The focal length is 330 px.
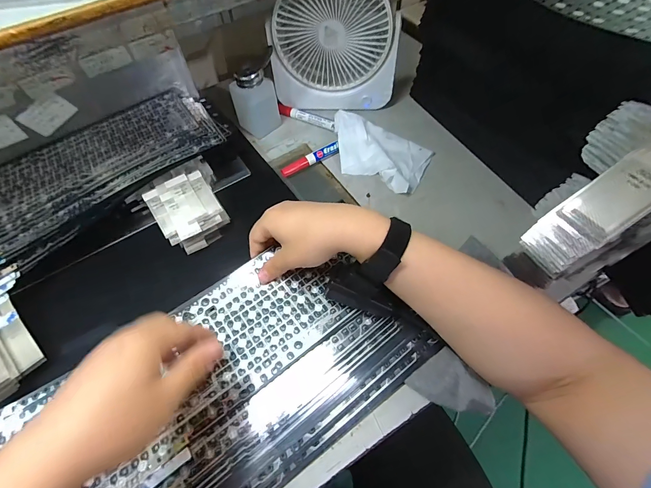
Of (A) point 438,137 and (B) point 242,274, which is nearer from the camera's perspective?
(B) point 242,274

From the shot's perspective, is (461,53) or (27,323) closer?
(27,323)

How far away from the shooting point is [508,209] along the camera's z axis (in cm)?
43.1

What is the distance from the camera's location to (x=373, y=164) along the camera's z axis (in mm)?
483

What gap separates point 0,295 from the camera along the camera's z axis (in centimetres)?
35.8

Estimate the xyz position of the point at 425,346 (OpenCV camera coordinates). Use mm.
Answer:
(104, 106, 346)

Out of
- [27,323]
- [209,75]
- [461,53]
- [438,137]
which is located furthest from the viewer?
[209,75]

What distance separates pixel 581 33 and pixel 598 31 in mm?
17

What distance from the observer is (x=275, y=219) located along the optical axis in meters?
0.333

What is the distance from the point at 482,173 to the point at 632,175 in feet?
0.725

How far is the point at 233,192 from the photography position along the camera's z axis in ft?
1.526

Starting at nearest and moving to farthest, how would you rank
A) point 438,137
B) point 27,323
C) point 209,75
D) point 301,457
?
point 301,457 → point 27,323 → point 438,137 → point 209,75

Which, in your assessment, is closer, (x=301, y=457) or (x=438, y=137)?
(x=301, y=457)

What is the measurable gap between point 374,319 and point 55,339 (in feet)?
1.159

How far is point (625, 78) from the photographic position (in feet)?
0.916

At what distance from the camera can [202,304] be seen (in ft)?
1.187

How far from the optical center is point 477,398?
1.035ft

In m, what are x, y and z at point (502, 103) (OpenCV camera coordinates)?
(0.225, -0.179, 0.415)

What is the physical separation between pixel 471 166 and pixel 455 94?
10.7cm

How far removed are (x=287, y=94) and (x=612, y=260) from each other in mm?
498

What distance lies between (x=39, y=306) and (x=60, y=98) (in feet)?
0.911

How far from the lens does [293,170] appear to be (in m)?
0.481

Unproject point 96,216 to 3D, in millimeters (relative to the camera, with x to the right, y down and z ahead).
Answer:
(-277, -34, 388)
